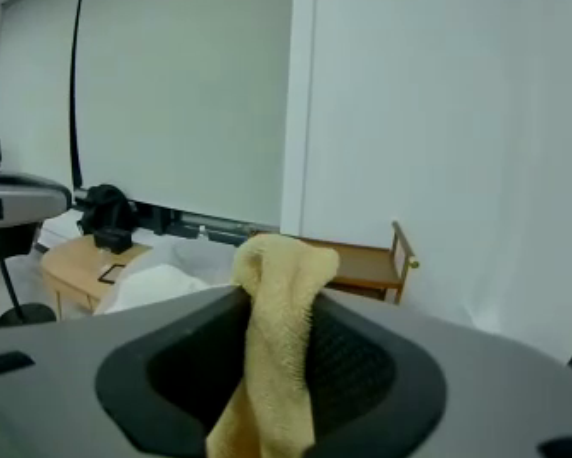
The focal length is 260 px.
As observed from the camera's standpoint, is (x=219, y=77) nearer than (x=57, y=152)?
Yes

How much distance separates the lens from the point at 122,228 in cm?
159.8

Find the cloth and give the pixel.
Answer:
[265,397]

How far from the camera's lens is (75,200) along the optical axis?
1.817 metres

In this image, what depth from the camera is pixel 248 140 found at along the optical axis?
128.1 cm

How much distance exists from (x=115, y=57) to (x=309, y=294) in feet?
6.501

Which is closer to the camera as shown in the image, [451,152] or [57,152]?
[451,152]

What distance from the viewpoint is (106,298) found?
850mm

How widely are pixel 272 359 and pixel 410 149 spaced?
1.136m

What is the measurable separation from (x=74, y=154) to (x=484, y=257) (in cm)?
280.9

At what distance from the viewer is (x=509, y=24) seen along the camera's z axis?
674 millimetres

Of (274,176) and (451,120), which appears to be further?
(274,176)

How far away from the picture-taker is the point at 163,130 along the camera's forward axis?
138.3 centimetres

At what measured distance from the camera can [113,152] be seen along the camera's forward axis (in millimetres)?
1544

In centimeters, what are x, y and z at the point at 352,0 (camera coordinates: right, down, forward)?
(30.0, -96.3, 81.2)

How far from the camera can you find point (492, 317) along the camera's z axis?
1.085 meters

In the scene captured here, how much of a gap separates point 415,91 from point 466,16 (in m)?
0.430

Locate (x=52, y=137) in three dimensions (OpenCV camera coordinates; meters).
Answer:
(-2.012, -0.653, 1.652)
